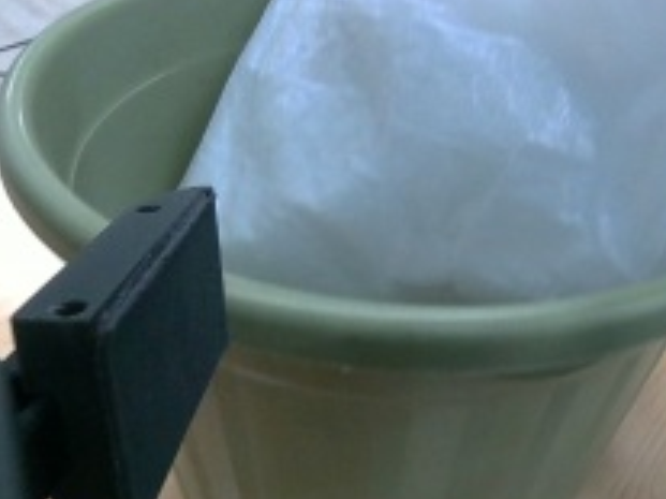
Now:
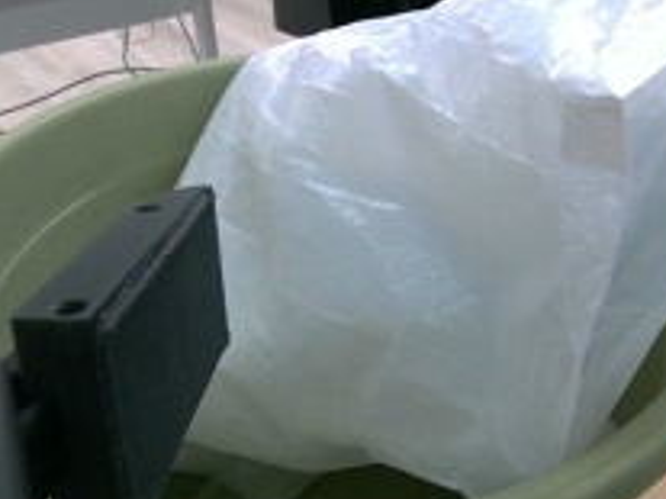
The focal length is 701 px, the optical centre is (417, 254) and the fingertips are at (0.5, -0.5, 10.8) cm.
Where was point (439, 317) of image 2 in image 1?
[554, 137]
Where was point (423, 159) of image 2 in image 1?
out of view
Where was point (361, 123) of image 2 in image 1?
out of view
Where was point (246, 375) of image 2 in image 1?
[342, 215]
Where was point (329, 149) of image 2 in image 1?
out of view
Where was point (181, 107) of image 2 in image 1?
out of view
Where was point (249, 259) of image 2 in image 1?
[343, 109]
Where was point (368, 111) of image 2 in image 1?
out of view
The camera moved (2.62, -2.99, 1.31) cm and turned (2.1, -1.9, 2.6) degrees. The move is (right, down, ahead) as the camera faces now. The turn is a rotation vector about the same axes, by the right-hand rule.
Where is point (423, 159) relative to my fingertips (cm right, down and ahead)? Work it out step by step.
Match in image 1: out of view, so can't triangulate
Depth ≈ 14.3 cm
Right of the camera = (x - centre x) × depth / focal length = (423 - 417) × 14.3 / 701 = 0.1 cm
Down from the camera = (y - centre y) × depth / focal length = (159 - 254) × 14.3 / 701 = -1.9 cm
Offset = (right, down, depth) - fingertips = (0.1, -1.9, 14.3) - (0.5, -0.5, 10.8) = (-0.4, -1.4, 3.5) cm
Between the fingers? no
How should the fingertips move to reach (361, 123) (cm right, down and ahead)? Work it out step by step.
Match in image 1: out of view, so can't triangulate
Depth ≈ 15.0 cm
Right of the camera = (x - centre x) × depth / focal length = (361 - 417) × 15.0 / 701 = -1.2 cm
Down from the camera = (y - centre y) × depth / focal length = (123 - 254) × 15.0 / 701 = -2.8 cm
Offset = (right, down, depth) - fingertips = (-1.2, -2.8, 15.0) - (0.5, -0.5, 10.8) = (-1.7, -2.3, 4.2) cm
Between the fingers? no
